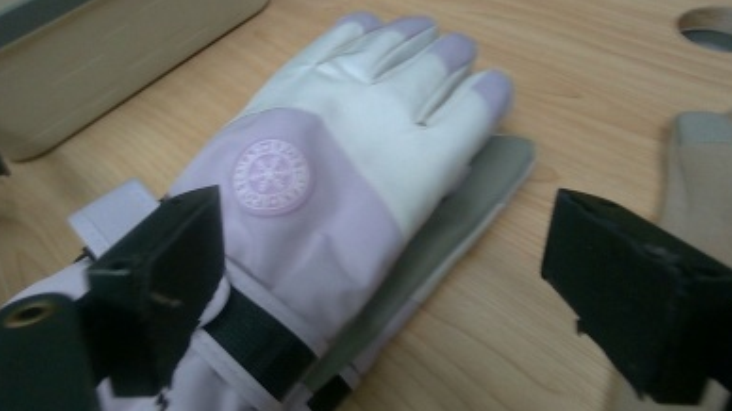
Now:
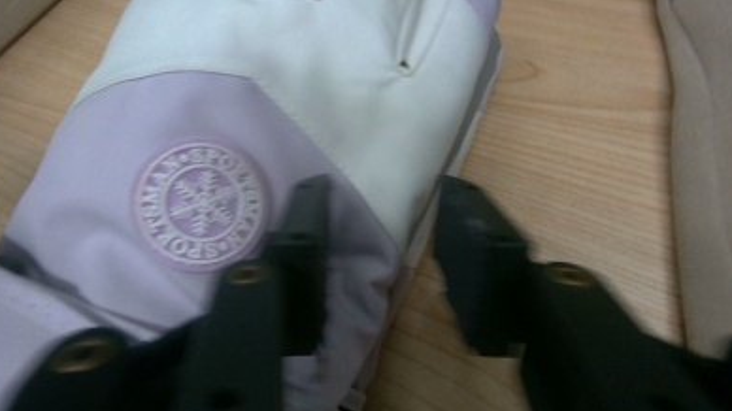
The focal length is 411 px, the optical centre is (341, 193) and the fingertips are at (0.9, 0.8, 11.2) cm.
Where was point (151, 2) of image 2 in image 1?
[279, 79]
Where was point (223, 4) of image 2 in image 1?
[315, 81]
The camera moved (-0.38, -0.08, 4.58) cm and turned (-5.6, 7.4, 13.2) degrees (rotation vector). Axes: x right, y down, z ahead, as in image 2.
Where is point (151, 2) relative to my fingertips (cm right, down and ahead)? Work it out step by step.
Match in image 1: (279, 79)
Lens distortion: small
With the camera's turn undone = (279, 79) rotated by (5.6, -7.4, -13.2) degrees = (190, 55)
Shift in y = 55 - 2 = 53 px
Pixels from centre = 55 - 193 = -138 px
Depth = (focal length * move down - pixels from centre * move ahead) / shift = (411 * (-0.08) - (-138) * 4.58) / 53 = (-32.88 - (-632.04)) / 53 = 599.16 / 53 = 11.3 cm
Right of the camera = (x - centre x) * depth / focal length = (151 - 341) * 11.3 / 411 = -5.2 cm
Down from the camera = (y - centre y) * depth / focal length = (2 - 193) * 11.3 / 411 = -5.3 cm
From the fingertips = (right, down, depth) - fingertips = (-5.2, -5.3, 11.3) - (0.9, 0.8, 11.2) = (-6.1, -6.1, 0.1) cm
If I closed now, would that point be between the fingertips? no
